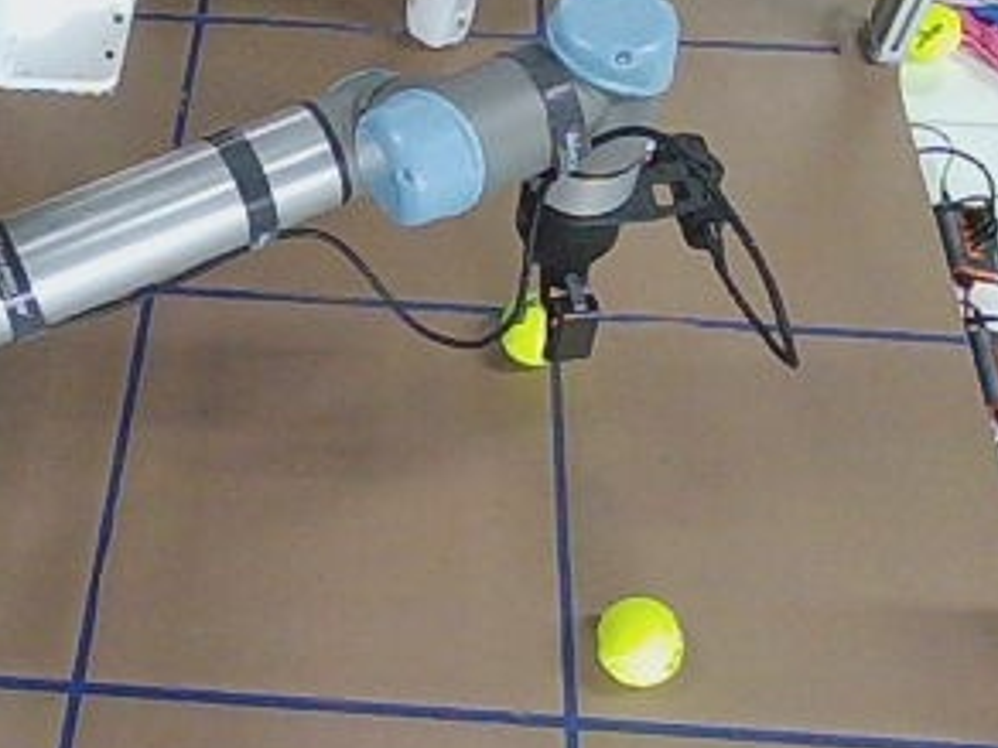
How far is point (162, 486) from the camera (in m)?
1.12
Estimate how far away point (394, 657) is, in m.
1.03
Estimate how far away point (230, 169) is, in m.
0.81
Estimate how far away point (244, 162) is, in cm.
81.2
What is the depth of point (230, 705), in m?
1.01
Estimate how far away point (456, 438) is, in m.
1.15
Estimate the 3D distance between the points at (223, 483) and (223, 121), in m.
0.45
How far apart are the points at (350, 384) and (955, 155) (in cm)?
82.3
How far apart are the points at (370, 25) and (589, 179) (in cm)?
72.8
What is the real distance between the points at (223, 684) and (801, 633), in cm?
48.1
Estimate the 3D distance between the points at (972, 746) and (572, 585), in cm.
32.8
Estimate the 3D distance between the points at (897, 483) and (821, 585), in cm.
13.1
